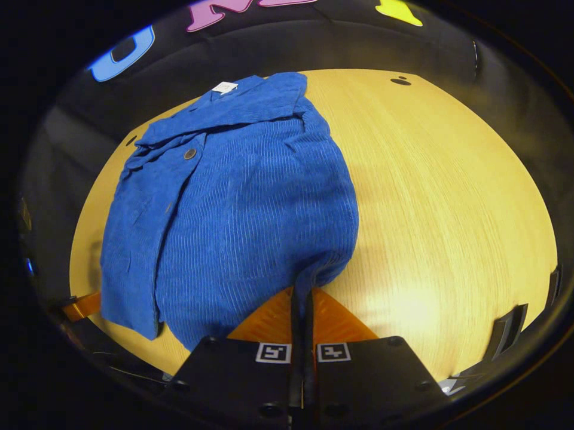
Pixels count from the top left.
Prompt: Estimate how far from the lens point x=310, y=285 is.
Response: Roughly 13.0 cm

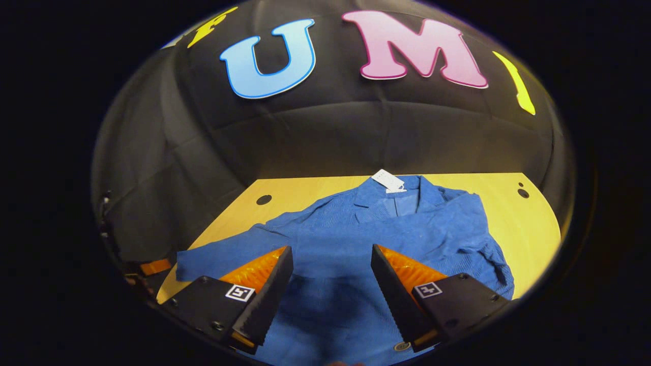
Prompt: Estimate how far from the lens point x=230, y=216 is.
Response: Roughly 44.5 cm

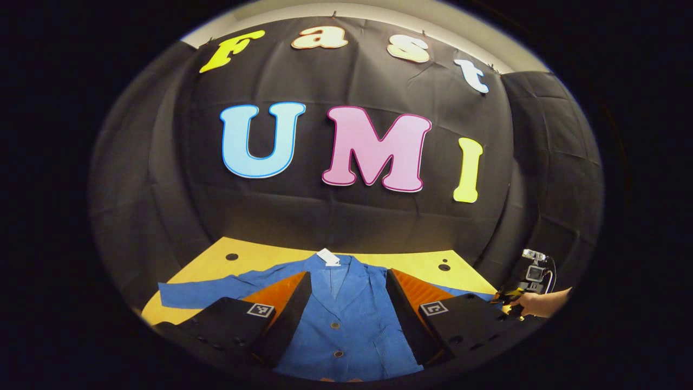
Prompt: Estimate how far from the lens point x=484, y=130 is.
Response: Roughly 46.1 cm

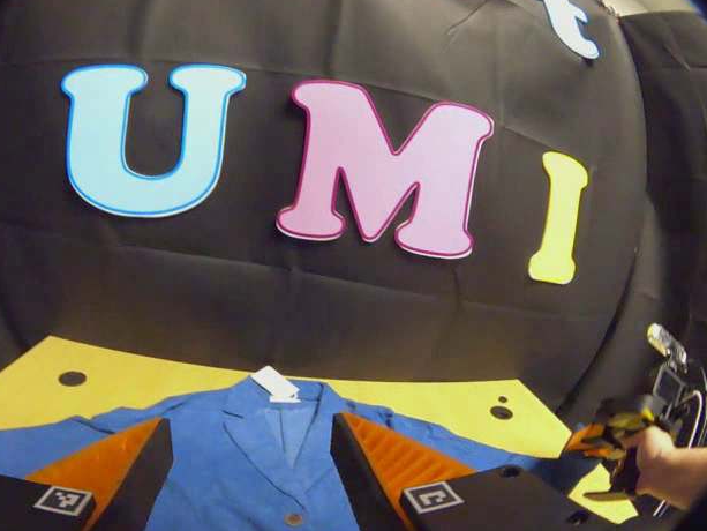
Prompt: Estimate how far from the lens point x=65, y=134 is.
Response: Roughly 43.8 cm

